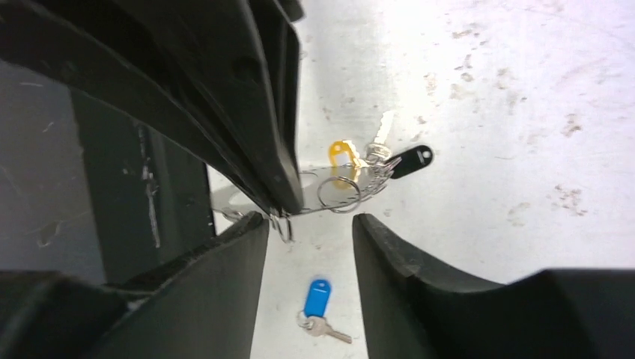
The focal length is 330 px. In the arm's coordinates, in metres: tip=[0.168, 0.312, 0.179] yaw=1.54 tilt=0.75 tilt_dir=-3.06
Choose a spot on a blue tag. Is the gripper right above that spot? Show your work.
Blue tag: at (318, 295)
Where the gripper would land: (330, 174)
Offset right in the image ≈ -0.012 m
Offset up in the image ≈ -0.128 m
Image right, in the arm's axes = (cos(yaw), sin(yaw)) = (cos(1.54), sin(1.54)) = (0.031, 1.000)
Image up, in the arm's axes = (-sin(yaw), cos(yaw)) = (-1.000, 0.031)
Move = offset right · image right + offset up · image up = -0.012 · (0.031, 1.000) + (-0.128) · (-1.000, 0.031) = (0.128, -0.016) m
Goal = tip + move = (0.168, 0.312) + (0.128, -0.016) = (0.296, 0.296) m
Distance to move = √(0.128² + (-0.016)²) = 0.129 m
Lined up (within 0.02 m)? 0.129 ≥ 0.02, so no
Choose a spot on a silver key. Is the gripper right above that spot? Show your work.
Silver key: at (318, 328)
Where the gripper would land: (330, 174)
Offset right in the image ≈ -0.012 m
Offset up in the image ≈ -0.167 m
Image right, in the arm's axes = (cos(yaw), sin(yaw)) = (cos(1.54), sin(1.54)) = (0.031, 1.000)
Image up, in the arm's axes = (-sin(yaw), cos(yaw)) = (-1.000, 0.031)
Move = offset right · image right + offset up · image up = -0.012 · (0.031, 1.000) + (-0.167) · (-1.000, 0.031) = (0.167, -0.017) m
Goal = tip + move = (0.168, 0.312) + (0.167, -0.017) = (0.335, 0.295) m
Distance to move = √(0.167² + (-0.017)²) = 0.168 m
Lined up (within 0.02 m)? 0.168 ≥ 0.02, so no
